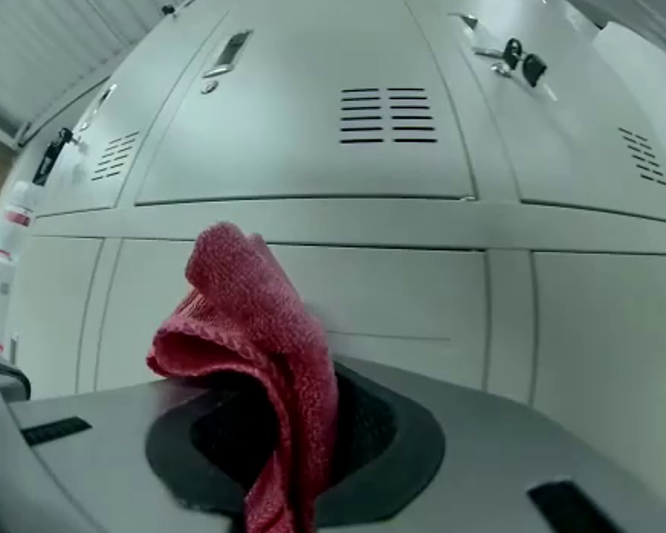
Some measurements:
Pixel x=437, y=77 is less than 0.084 meters from camera, true? Answer in JSON.
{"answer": false}
Pixel x=324, y=382 is less than 0.03 meters from camera, true? Answer in JSON.
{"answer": false}
Pixel x=171, y=147 is less than 0.3 meters from camera, true? Answer in JSON.
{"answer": true}
Pixel x=290, y=48 is less than 0.1 meters from camera, true? Answer in JSON.
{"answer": false}
Pixel x=356, y=196 is less than 0.3 meters from camera, true? Answer in JSON.
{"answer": true}
Pixel x=228, y=356 is less than 0.087 meters from camera, true? Answer in JSON.
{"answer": true}
Looking at this photo, what's the depth of pixel x=136, y=323 in m? Answer in JSON.
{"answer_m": 0.127}
